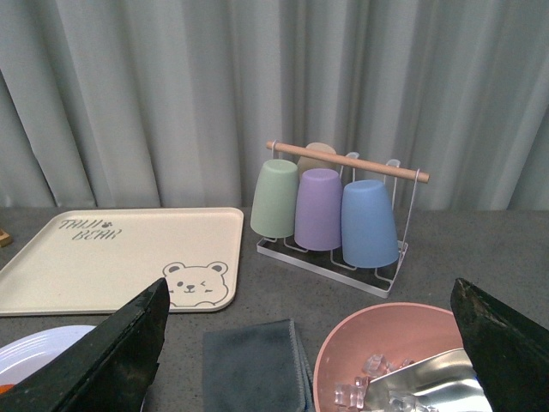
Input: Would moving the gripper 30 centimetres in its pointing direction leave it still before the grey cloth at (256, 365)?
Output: nope
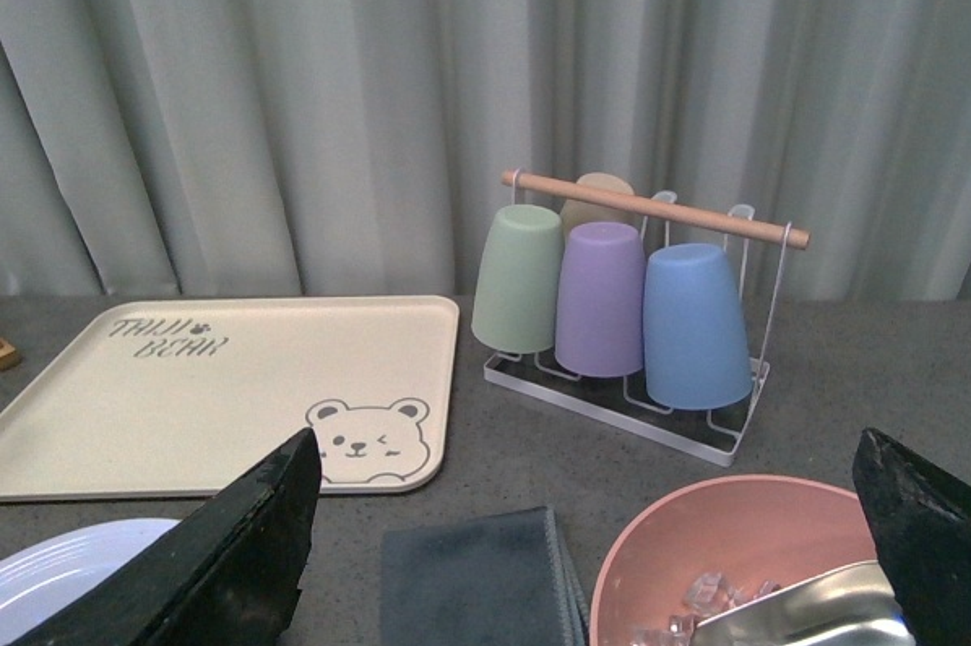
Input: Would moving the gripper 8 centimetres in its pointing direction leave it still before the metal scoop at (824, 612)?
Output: yep
